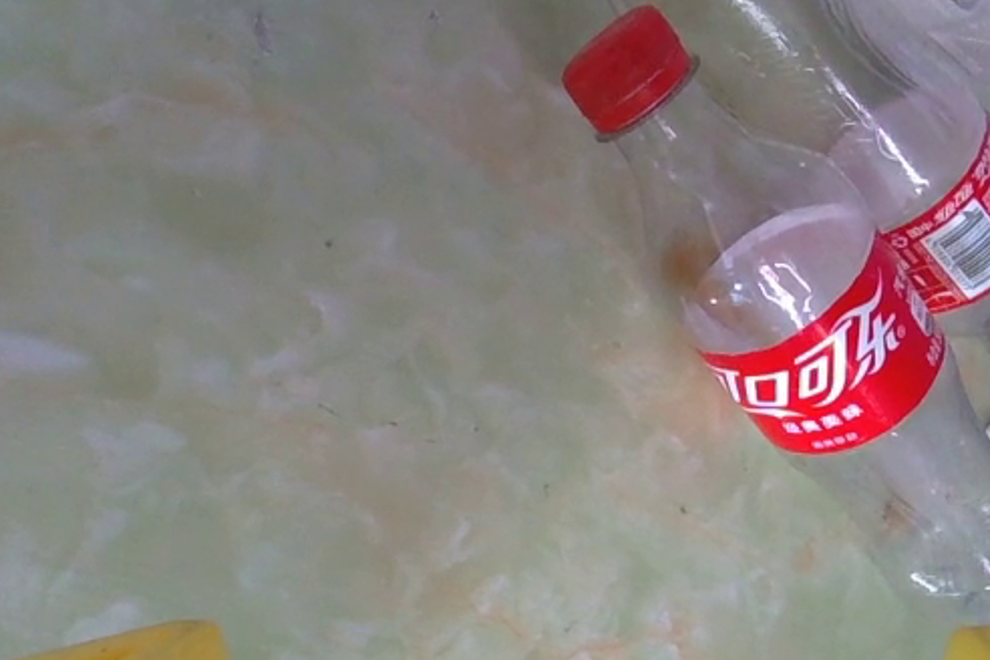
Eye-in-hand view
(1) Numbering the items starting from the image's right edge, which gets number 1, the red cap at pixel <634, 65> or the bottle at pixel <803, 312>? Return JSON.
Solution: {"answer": "the bottle"}
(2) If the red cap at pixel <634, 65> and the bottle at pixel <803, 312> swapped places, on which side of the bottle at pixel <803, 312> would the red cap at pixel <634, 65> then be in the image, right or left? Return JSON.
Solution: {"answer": "right"}
